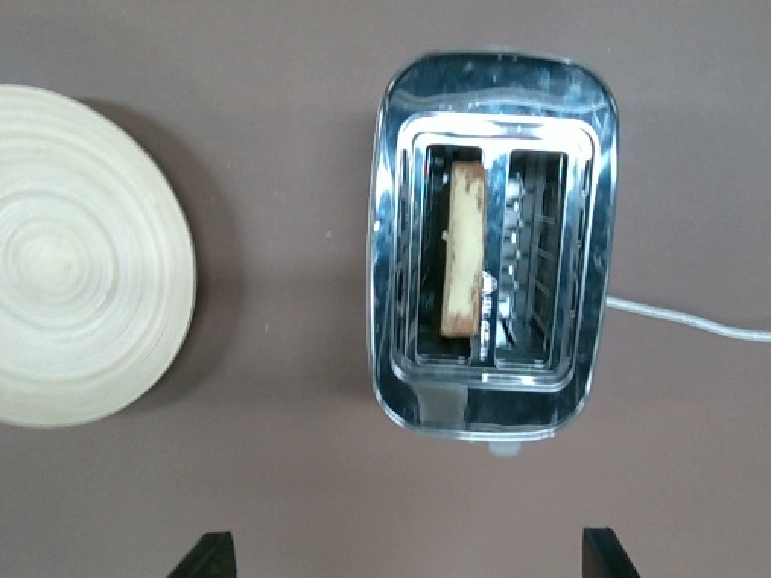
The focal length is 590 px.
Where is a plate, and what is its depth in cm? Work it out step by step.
Location: (78, 262)
Edge pixels: (77, 104), (77, 423)
Span in the image = 423 − 104 = 319 px
True span ≈ 28.5 cm
Distance from the camera = focal length × true span ÷ span in the image = 590 × 28.5 ÷ 319 = 52.7 cm
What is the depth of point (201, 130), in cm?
53.0
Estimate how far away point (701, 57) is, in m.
0.513
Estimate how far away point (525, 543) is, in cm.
61.2
